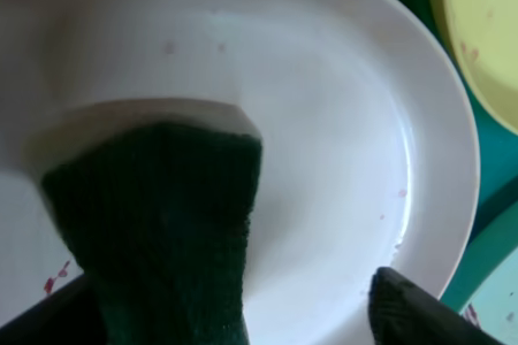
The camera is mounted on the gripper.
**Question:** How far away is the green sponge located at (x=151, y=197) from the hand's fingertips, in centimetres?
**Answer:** 3.4 centimetres

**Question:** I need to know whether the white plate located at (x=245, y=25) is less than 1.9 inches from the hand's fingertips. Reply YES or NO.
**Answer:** NO

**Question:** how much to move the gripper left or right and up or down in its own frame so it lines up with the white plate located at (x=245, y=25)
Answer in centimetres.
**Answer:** right by 0.2 centimetres, up by 5.9 centimetres

